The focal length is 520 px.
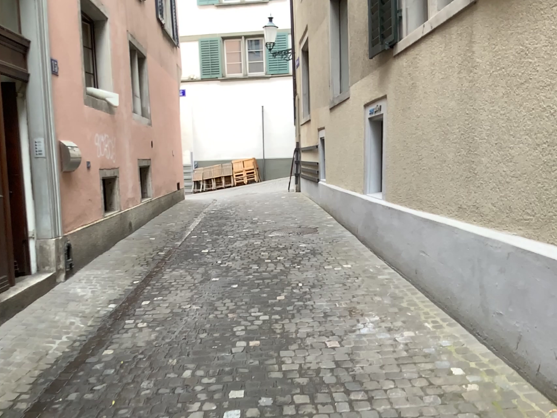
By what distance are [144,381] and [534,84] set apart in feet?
9.41

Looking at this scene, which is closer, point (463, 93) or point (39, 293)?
point (463, 93)

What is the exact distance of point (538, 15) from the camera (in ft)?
9.31

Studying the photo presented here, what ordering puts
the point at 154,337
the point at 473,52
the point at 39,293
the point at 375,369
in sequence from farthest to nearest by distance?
the point at 39,293
the point at 154,337
the point at 473,52
the point at 375,369

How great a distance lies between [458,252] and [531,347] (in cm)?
107

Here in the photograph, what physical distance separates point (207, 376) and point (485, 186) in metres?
2.20

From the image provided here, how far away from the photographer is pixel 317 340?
3.70m

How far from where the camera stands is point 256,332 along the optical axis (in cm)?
390

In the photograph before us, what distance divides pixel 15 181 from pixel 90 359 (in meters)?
2.08

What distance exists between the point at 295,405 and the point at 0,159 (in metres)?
3.31

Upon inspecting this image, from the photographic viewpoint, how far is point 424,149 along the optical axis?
4.61m

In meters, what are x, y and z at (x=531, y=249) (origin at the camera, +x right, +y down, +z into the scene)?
(1.42, 0.23, 2.94)

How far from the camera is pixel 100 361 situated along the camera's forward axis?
3.50 meters

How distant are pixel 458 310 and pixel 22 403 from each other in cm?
298

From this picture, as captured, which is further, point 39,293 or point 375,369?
point 39,293

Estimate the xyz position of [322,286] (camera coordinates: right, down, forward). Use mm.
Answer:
(420, 745, 4991)

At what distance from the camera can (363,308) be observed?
14.2 ft

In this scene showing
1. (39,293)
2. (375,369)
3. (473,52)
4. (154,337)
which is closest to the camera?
(375,369)

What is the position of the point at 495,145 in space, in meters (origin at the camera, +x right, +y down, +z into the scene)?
(1.38, -0.41, 3.33)

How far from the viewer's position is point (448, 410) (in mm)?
2698

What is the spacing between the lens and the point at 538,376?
2858 millimetres

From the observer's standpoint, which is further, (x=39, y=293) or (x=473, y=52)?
(x=39, y=293)

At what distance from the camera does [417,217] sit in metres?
4.78
